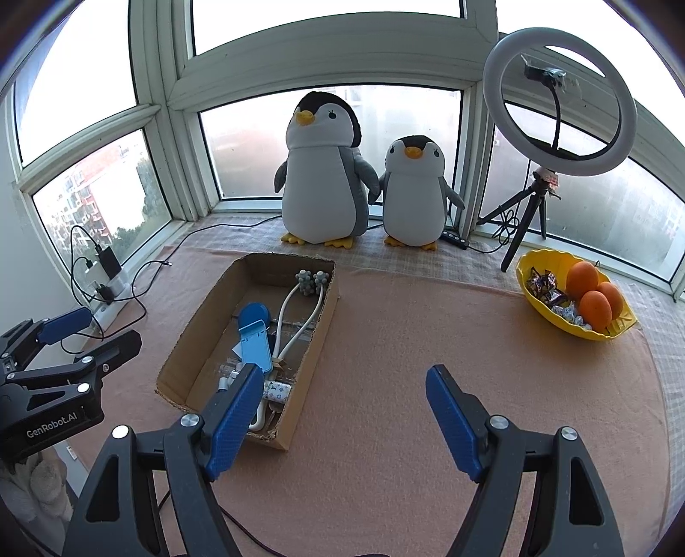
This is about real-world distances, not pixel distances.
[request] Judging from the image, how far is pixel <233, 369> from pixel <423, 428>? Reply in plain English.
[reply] The vector from pixel <233, 369> to pixel <423, 428> has a length of 251 mm.
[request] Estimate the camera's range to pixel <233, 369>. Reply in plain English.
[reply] In this image, the depth of pixel <233, 369> is roughly 325 mm.
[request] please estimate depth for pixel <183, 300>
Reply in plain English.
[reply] The distance between the lens and pixel <183, 300> is 433 mm.
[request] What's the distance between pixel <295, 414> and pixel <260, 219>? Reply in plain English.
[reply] Pixel <295, 414> and pixel <260, 219> sit about 512 mm from each other.
